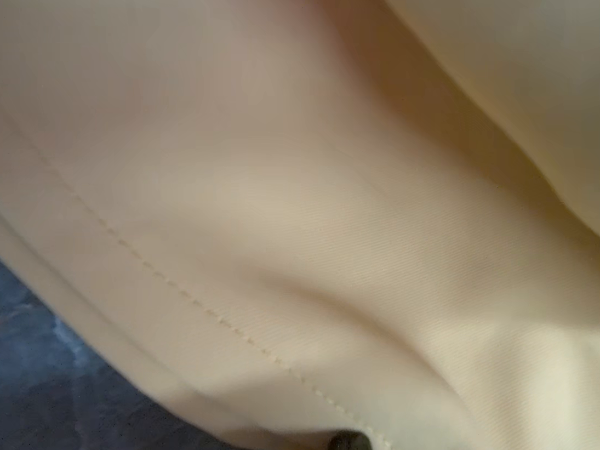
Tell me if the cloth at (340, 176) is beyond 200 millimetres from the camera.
No
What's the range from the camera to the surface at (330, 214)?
10.1 centimetres
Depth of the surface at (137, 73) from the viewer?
10.1 centimetres
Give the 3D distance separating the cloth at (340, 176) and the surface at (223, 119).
3.4 centimetres
